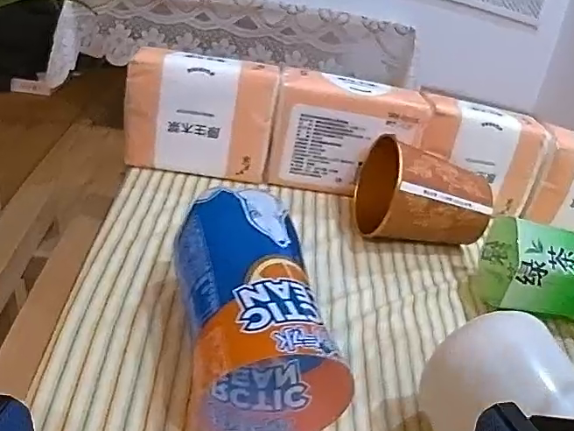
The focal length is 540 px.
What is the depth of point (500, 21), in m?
1.610
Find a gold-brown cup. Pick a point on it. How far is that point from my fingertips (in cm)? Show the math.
Where the fingertips would meet: pixel (253, 381), depth ~ 13.1 cm
Gold-brown cup: pixel (409, 195), depth ~ 34.1 cm
Ahead = object depth - fingertip depth = 34.1 - 13.1 = 21.0 cm
Right of the fingertips ~ 10.1 cm
Down from the fingertips ~ -6.4 cm
Total distance = sqrt(ahead**2 + right**2 + down**2) = sqrt(21.0**2 + 10.1**2 + (-6.4)**2) = 24.2 cm
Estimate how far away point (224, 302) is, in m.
0.224
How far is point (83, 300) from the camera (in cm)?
29.0
